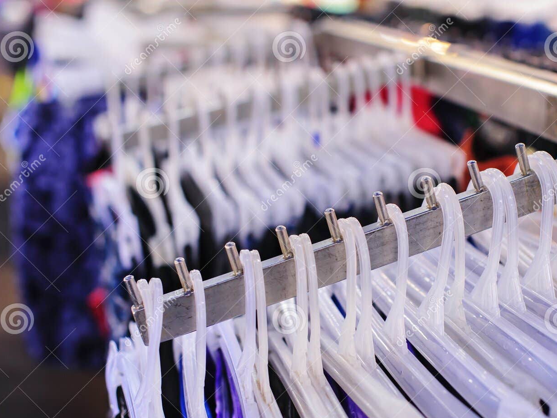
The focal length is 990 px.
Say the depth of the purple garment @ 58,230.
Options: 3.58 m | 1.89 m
1.89 m
